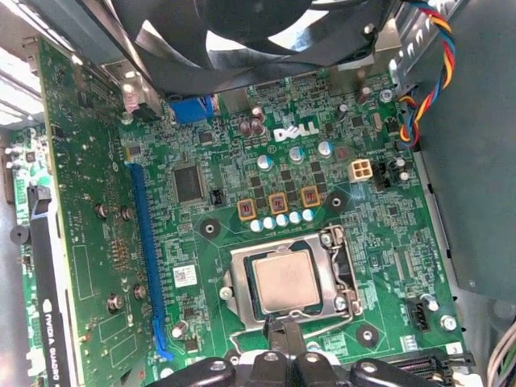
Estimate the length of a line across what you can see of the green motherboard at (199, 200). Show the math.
True span ≈ 24.3 cm
Edge pixels: (18, 220), (418, 177)
Span in pixels = √((418 − 18)² + (220 − 177)²) = 402 px
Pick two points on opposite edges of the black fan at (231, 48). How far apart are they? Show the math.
True span ≈ 9.4 cm
Edge pixels: (135, 48), (372, 48)
Span in pixels = 372 − 135 = 237 px
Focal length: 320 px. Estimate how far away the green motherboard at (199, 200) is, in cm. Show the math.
Distance = focal length × true span / span in pixels = 320 × 24.3 / 402 = 19.3 cm
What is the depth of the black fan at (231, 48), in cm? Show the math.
Distance = focal length × true span / span in pixels = 320 × 9.4 / 237 = 12.7 cm
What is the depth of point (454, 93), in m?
0.15
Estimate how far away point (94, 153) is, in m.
0.15
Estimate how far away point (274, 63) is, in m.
0.14
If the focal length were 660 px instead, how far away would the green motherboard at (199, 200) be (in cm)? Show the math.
Distance = focal length × true span / span in pixels = 660 × 24.3 / 402 = 39.9 cm
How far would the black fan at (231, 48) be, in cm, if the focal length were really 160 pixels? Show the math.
Distance = focal length × true span / span in pixels = 160 × 9.4 / 237 = 6.3 cm
